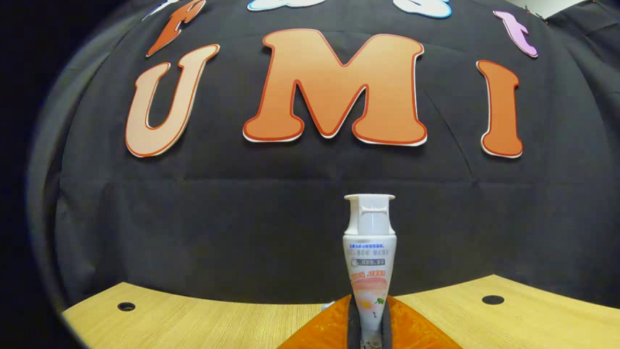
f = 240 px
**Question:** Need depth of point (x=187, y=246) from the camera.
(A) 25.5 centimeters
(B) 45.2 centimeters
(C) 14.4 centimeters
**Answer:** B

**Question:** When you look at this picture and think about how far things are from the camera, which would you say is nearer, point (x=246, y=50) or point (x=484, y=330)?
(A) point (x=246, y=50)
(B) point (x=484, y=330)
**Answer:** B

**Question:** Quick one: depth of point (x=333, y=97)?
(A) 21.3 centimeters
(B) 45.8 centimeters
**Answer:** B

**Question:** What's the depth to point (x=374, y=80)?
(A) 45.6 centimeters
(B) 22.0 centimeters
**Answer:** A

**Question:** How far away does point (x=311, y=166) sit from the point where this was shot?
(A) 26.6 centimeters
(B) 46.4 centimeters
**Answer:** B

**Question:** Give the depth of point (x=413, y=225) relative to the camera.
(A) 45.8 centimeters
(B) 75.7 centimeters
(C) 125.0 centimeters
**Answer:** A

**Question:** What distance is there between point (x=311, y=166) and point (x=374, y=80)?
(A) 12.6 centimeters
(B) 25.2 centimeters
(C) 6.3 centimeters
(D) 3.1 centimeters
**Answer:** B

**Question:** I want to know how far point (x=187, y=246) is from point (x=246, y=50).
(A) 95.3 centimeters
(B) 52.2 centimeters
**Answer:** B

